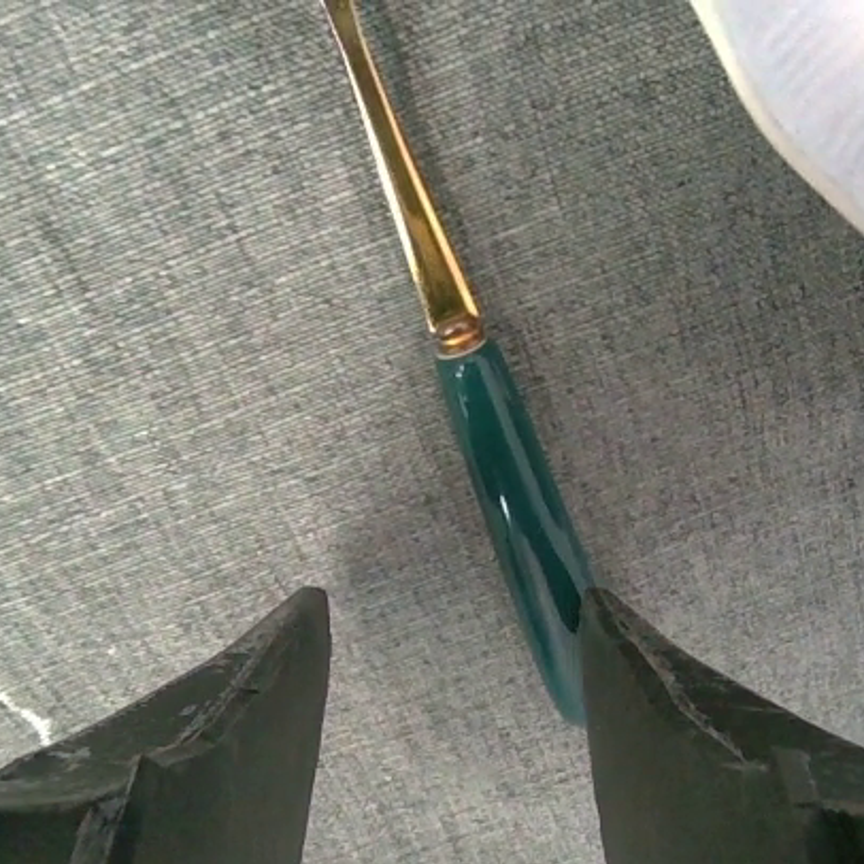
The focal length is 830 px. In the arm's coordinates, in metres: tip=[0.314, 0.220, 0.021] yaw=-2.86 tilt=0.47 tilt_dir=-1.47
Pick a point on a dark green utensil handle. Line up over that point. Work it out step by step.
Dark green utensil handle: at (543, 562)
Where the gripper would land: (446, 574)
Gap right in the picture ~ 0.017 m
Gap up in the picture ~ 0.004 m
Picture right, in the arm's axes = (cos(yaw), sin(yaw)) = (cos(-2.86), sin(-2.86)) = (-0.961, -0.278)
Picture up, in the arm's axes = (-sin(yaw), cos(yaw)) = (0.278, -0.961)
Move = gap right * picture right + gap up * picture up = 0.017 * (-0.961, -0.278) + 0.004 * (0.278, -0.961) = (-0.015, -0.009) m
Goal = tip + move = (0.314, 0.220) + (-0.015, -0.009) = (0.299, 0.211) m
Length of the move = sqrt((-0.015)**2 + (-0.009)**2) = 0.017 m
Lined up to begin with (within 0.02 m)? 0.017 < 0.02, so yes
